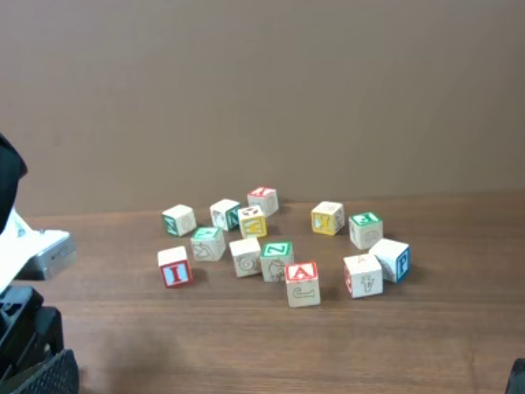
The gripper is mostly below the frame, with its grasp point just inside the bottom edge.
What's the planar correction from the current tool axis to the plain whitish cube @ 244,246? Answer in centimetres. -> left: 5.4 cm / down: 15.8 cm
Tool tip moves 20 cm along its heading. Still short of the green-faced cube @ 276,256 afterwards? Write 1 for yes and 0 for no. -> 1
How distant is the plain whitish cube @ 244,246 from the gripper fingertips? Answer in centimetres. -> 38.9 cm
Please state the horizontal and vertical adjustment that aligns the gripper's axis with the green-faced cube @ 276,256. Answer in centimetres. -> left: 1.8 cm / down: 15.6 cm
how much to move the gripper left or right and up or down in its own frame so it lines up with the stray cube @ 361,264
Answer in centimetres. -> right: 6.4 cm / down: 14.5 cm
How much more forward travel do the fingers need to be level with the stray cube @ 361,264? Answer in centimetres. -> 29.3 cm
